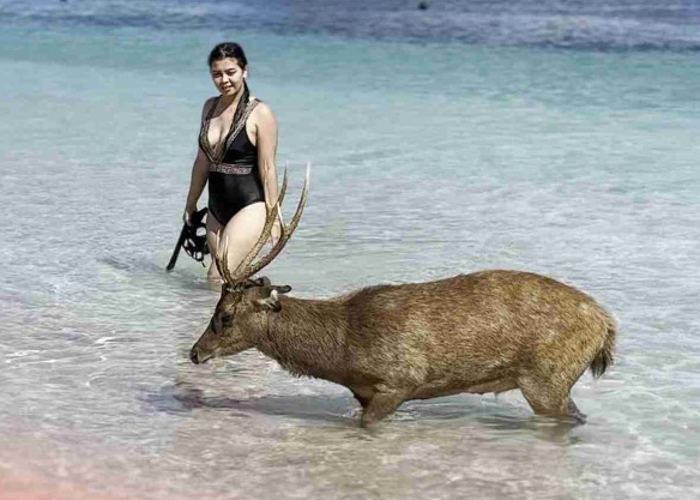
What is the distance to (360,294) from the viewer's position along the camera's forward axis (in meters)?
8.07

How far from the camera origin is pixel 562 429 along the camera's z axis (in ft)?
27.3

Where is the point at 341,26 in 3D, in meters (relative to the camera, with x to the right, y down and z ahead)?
(-0.51, -12.72, 74.91)

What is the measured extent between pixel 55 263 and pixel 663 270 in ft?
19.7

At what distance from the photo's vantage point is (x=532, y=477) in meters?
7.52

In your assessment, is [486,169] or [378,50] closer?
[486,169]

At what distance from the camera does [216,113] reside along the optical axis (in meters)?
11.0

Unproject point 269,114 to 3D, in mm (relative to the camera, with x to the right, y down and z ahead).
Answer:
(-664, -1112, 10798)

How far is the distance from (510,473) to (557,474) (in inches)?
10.6

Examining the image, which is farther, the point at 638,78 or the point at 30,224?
the point at 638,78

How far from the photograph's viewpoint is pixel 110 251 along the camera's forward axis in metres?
13.8

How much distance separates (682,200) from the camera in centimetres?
1732

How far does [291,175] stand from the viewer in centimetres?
1875

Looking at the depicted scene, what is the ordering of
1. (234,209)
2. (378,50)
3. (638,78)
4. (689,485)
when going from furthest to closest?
1. (378,50)
2. (638,78)
3. (234,209)
4. (689,485)

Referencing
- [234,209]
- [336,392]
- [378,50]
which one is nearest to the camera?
[336,392]

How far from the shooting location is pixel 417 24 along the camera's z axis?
77650mm

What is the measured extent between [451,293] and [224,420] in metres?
1.73

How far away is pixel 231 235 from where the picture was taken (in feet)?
35.9

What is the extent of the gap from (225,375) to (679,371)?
10.7 feet

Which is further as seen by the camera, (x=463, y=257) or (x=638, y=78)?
(x=638, y=78)

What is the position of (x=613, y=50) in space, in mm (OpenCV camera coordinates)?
(10895, -8250, 54765)

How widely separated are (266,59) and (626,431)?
1651 inches

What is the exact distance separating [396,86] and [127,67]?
10.8 metres
